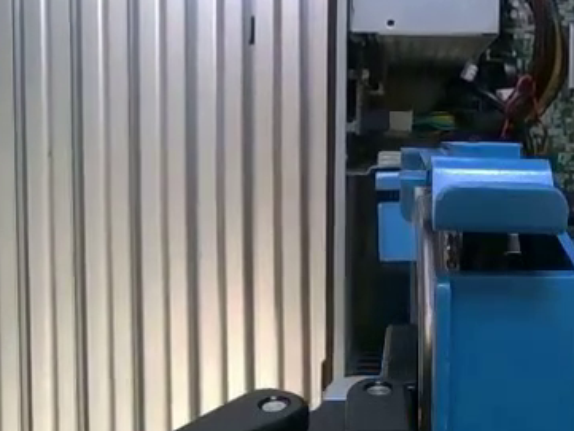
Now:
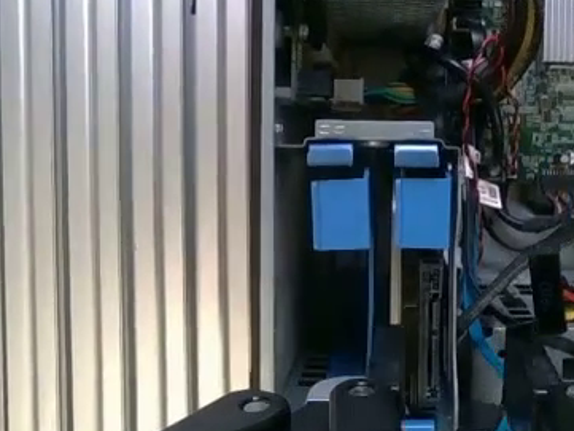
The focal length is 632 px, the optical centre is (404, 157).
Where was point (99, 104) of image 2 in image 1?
[169, 126]
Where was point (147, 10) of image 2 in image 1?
[211, 42]
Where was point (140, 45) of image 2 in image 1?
[206, 73]
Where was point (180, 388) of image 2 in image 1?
[240, 380]
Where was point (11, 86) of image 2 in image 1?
[92, 110]
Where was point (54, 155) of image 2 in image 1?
[130, 171]
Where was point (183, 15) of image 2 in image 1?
[244, 46]
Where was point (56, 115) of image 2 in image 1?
[131, 136]
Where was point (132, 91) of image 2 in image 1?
[199, 114]
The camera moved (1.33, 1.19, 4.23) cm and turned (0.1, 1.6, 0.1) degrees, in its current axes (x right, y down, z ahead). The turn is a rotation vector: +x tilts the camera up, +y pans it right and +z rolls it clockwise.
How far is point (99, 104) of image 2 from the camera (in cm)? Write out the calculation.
In image 1: (169, 126)
Lens distortion: small
With the camera's turn undone = (169, 126) rotated by (-0.1, -1.6, -0.1) degrees = (149, 127)
Parallax in x = 149 - 99 = 50 px
Pixels from centre = 149 - 404 = -255 px
Depth = (focal length * move right - pixels from centre * move ahead) / parallax = (632 * 1.33 - (-255) * 4.23) / 50 = (840.56 - (-1078.65)) / 50 = 1919.21 / 50 = 38.4 cm
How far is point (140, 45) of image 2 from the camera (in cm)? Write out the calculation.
In image 1: (206, 73)
Lens distortion: small
With the camera's turn undone = (206, 73) rotated by (-0.1, -1.6, -0.1) degrees = (186, 74)
Parallax in x = 186 - 140 = 46 px
Pixels from centre = 186 - 404 = -218 px
Depth = (focal length * move right - pixels from centre * move ahead) / parallax = (632 * 1.33 - (-218) * 4.23) / 46 = (840.56 - (-922.14)) / 46 = 1762.7 / 46 = 38.3 cm
